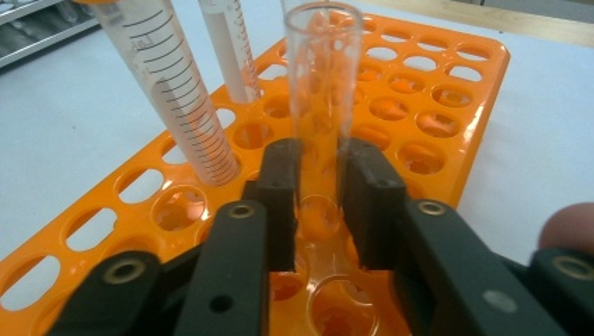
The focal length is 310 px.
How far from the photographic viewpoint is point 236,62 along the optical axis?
13.5cm

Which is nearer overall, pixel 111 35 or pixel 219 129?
pixel 111 35

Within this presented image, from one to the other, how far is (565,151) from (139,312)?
0.760ft

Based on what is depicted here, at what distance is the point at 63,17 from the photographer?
0.30 meters

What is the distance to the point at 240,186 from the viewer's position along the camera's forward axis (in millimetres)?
118

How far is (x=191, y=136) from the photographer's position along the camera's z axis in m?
0.10

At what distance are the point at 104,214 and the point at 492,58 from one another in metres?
0.23

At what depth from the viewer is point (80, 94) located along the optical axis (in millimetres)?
251

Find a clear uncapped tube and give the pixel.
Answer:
[322,91]

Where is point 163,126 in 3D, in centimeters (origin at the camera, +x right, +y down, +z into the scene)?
(-9.6, -3.0, 21.8)

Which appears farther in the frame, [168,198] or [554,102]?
[554,102]

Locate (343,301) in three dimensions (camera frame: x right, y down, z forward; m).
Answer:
(0.014, 0.040, 0.091)

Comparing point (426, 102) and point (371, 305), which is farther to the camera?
point (426, 102)

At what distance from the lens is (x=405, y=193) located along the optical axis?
0.246ft

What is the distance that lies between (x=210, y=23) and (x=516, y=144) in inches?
7.42

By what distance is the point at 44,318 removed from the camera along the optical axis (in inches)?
3.57

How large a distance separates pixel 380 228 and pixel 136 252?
5.6 cm

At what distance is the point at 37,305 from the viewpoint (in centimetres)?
9.2

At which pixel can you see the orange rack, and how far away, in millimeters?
[449,105], 148 millimeters
